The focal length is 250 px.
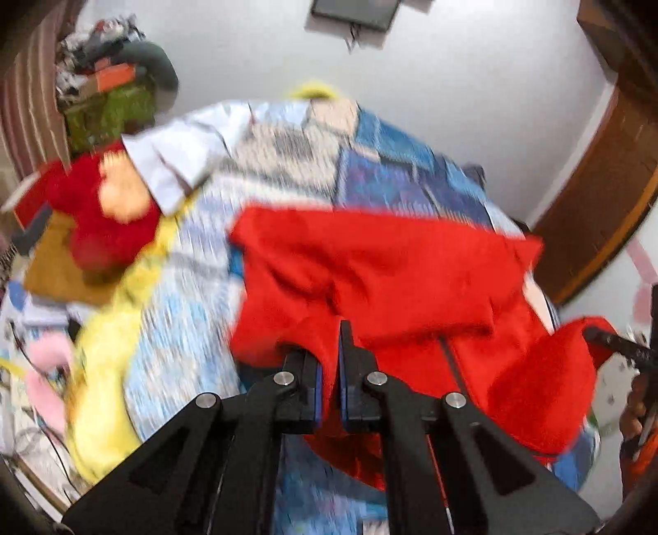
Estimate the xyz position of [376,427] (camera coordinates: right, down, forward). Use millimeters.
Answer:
(14, 48, 63)

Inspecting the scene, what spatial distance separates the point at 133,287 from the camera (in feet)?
0.804

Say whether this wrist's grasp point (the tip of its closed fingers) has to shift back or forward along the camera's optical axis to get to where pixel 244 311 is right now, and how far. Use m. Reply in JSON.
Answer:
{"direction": "forward", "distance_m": 0.143}

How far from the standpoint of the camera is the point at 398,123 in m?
1.342

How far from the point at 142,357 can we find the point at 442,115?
174.2cm

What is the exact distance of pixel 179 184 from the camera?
404 mm

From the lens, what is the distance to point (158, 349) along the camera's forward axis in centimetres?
20.4

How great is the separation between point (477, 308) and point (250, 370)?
12.36 inches

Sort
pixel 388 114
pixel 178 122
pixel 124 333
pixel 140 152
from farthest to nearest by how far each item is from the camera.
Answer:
pixel 388 114, pixel 178 122, pixel 140 152, pixel 124 333

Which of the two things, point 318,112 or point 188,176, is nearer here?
point 188,176

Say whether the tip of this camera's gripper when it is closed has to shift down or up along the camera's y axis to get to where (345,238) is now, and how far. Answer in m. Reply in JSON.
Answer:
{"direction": "up", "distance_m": 0.071}

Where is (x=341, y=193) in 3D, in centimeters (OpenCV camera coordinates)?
(2.4, -14.6, 50.5)

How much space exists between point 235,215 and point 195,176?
0.494ft

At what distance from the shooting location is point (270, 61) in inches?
40.36

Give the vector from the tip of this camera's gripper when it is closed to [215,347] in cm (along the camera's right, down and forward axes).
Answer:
(-12.3, 5.5, 11.2)

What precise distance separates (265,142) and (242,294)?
0.379 m

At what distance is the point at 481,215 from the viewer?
0.575 meters

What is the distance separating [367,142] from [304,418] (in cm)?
69.9

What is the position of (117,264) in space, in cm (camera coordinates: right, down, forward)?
(-34.8, 0.0, 30.5)

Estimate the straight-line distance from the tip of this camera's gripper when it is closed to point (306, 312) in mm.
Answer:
183

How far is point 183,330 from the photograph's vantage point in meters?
0.228

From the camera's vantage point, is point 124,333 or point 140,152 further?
point 140,152

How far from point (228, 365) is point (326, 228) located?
0.222 metres

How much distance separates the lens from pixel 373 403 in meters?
0.069

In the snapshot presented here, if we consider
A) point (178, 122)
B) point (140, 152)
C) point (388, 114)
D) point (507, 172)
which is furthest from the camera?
point (507, 172)

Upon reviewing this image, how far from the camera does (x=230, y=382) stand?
0.230 m
